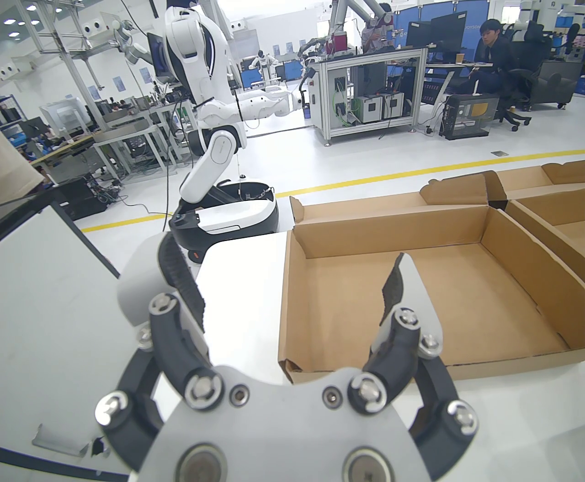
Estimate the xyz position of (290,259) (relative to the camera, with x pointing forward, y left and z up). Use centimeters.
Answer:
(30.1, -0.7, -2.1)

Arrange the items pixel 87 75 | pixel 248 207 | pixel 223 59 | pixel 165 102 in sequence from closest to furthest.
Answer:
pixel 223 59, pixel 248 207, pixel 165 102, pixel 87 75

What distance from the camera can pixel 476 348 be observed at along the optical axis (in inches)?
9.10

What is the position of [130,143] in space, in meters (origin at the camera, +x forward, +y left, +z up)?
(3.497, 2.571, 1.679)

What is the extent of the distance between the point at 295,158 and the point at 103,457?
9.166ft

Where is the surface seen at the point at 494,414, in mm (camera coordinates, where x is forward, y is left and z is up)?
(184, -198, -162)

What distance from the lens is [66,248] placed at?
400mm

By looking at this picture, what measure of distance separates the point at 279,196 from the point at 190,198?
2.996ft

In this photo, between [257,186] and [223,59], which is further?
[257,186]

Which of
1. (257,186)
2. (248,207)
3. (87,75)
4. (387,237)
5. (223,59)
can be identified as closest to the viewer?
(387,237)

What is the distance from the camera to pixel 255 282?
38.0 centimetres

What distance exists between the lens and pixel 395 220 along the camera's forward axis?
1.133 ft

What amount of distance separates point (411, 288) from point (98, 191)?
3.614 meters

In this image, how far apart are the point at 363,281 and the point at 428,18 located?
4.541 metres

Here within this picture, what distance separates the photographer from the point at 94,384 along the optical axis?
393 mm

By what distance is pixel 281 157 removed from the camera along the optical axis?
9.149 ft

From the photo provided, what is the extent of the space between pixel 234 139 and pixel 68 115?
349.5 centimetres

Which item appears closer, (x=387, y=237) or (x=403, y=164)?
(x=387, y=237)

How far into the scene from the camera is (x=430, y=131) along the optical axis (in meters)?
2.654

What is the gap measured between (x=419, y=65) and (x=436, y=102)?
1.578ft

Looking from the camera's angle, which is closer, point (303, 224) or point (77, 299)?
point (303, 224)

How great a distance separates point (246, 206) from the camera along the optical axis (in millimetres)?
1378

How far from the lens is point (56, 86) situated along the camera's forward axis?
3565mm
